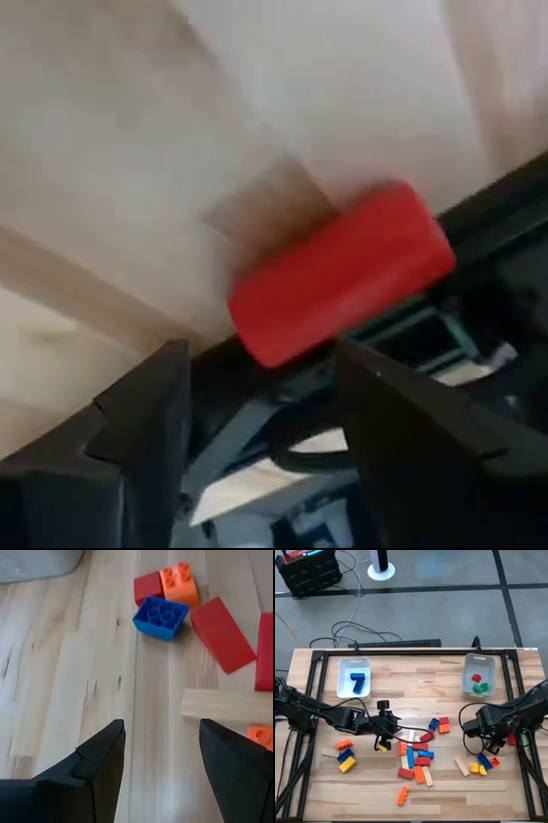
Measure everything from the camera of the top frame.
On which side, left or right, of the fingers is the red block located at (335,274)?
Right
I need the approach-axis distance from the fingertips to the red block located at (335,274).
Around 3.4 centimetres
Please tell me how far I should go up or down in the tool frame to center on the red block located at (335,274).
0.8 centimetres up
